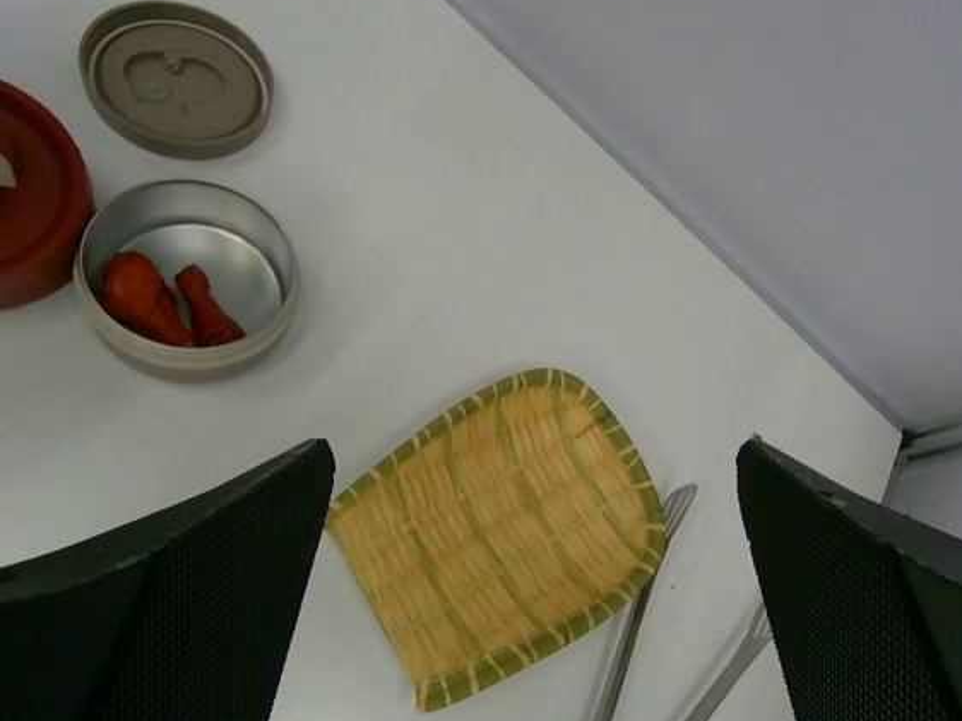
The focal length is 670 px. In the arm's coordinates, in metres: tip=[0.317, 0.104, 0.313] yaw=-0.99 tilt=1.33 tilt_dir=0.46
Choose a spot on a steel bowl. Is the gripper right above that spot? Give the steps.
Steel bowl: at (180, 223)
Where the gripper would land: (317, 585)
Offset right in the image ~ -0.113 m
Offset up in the image ~ 0.205 m
Image right, in the arm's axes = (cos(yaw), sin(yaw)) = (cos(-0.99), sin(-0.99)) = (0.549, -0.836)
Image up, in the arm's axes = (-sin(yaw), cos(yaw)) = (0.836, 0.549)
Move = offset right * image right + offset up * image up = -0.113 * (0.549, -0.836) + 0.205 * (0.836, 0.549) = (0.109, 0.207) m
Goal = tip + move = (0.317, 0.104) + (0.109, 0.207) = (0.426, 0.311) m
Distance to move = sqrt(0.109**2 + 0.207**2) = 0.234 m
Lined up (within 0.02 m)? 0.234 >= 0.02, so no
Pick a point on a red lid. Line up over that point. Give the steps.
Red lid: at (47, 206)
Where the gripper would land: (317, 585)
Offset right in the image ~ -0.170 m
Offset up in the image ~ 0.175 m
Image right, in the arm's axes = (cos(yaw), sin(yaw)) = (cos(-0.99), sin(-0.99)) = (0.549, -0.836)
Image up, in the arm's axes = (-sin(yaw), cos(yaw)) = (0.836, 0.549)
Move = offset right * image right + offset up * image up = -0.170 * (0.549, -0.836) + 0.175 * (0.836, 0.549) = (0.053, 0.238) m
Goal = tip + move = (0.317, 0.104) + (0.053, 0.238) = (0.370, 0.342) m
Distance to move = sqrt(0.053**2 + 0.238**2) = 0.244 m
Lined up before the move (within 0.02 m)? 0.244 >= 0.02, so no
